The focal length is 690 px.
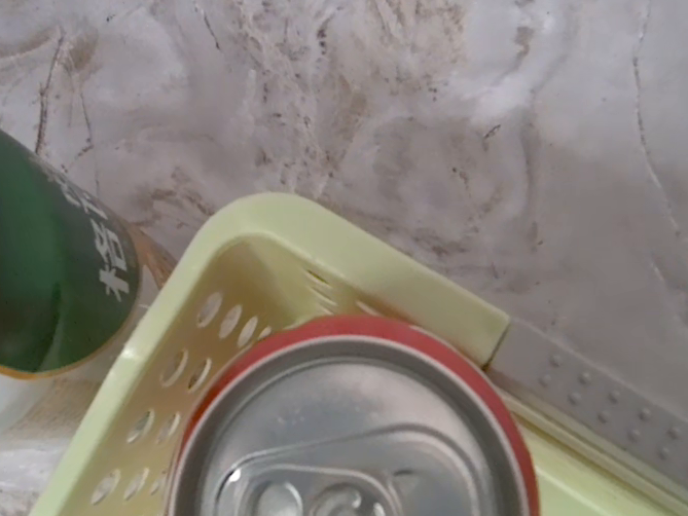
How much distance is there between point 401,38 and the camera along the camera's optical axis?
0.243 m

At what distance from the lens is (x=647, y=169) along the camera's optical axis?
226 millimetres

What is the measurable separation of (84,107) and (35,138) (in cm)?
2.0

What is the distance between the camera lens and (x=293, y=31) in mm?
248

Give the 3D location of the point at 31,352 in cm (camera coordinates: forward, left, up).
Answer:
(12.7, 5.8, -1.7)

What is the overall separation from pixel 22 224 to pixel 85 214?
24 mm

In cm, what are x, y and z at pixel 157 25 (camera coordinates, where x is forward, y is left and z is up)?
(25.3, 6.6, 7.5)

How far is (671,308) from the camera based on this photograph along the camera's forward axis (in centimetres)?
21.7

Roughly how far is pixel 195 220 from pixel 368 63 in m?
0.077

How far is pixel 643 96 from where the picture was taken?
0.231 m

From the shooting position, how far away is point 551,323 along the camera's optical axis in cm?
21.9

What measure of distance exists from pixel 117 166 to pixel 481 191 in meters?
0.125

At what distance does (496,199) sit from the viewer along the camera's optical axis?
0.750 feet

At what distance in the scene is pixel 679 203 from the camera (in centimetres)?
22.3

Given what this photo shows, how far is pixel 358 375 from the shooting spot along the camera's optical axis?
109 millimetres

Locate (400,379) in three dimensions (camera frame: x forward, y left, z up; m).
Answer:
(0.108, -0.009, -0.018)
